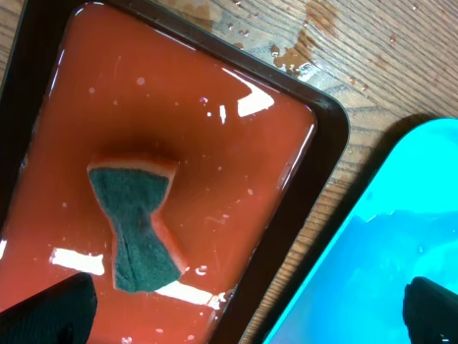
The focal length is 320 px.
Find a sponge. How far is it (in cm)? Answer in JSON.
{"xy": [130, 178], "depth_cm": 19.2}
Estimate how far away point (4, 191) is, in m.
0.196
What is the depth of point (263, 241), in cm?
25.0
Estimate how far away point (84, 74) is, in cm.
19.4
